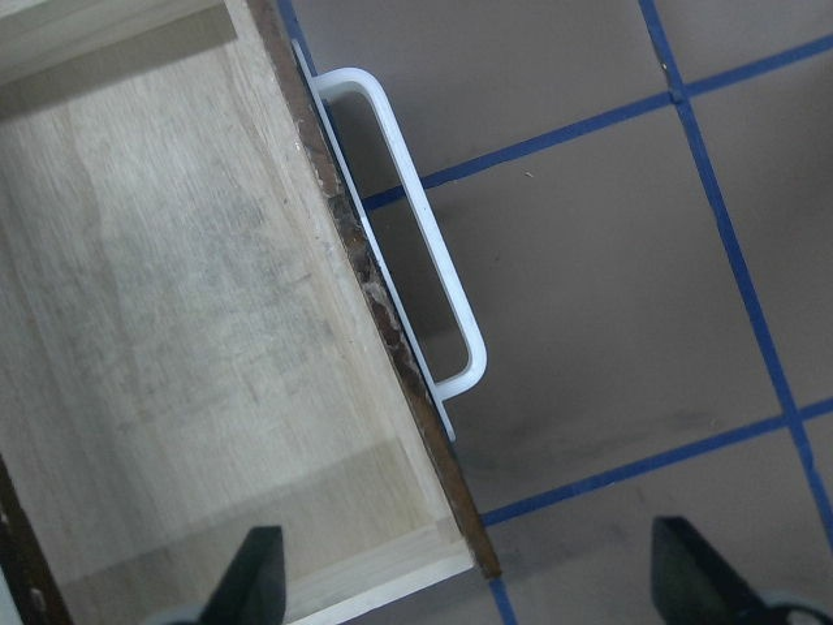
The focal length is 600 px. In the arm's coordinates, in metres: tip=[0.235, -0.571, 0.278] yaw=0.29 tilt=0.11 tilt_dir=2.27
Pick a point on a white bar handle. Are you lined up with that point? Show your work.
White bar handle: at (333, 83)
Spot straight below the gripper: (458, 446)
Error right in the image: about -0.057 m
Error up in the image: about 0.172 m
Image right, in the arm's axes = (cos(yaw), sin(yaw)) = (cos(0.29), sin(0.29)) = (0.958, 0.286)
Image up, in the arm's axes = (-sin(yaw), cos(yaw)) = (-0.286, 0.958)
Move = error right * image right + error up * image up = -0.057 * (0.958, 0.286) + 0.172 * (-0.286, 0.958) = (-0.104, 0.148) m
New position = tip + move = (0.235, -0.571) + (-0.104, 0.148) = (0.131, -0.423) m
Length of the move = sqrt((-0.104)^2 + 0.148^2) = 0.181 m
Lined up (within 0.02 m)? 0.181 >= 0.02, so no
